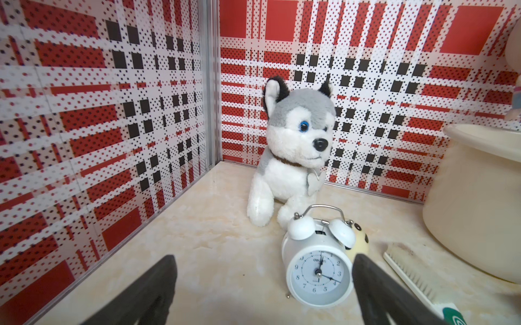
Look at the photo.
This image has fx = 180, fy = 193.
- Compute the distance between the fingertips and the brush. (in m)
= 0.301
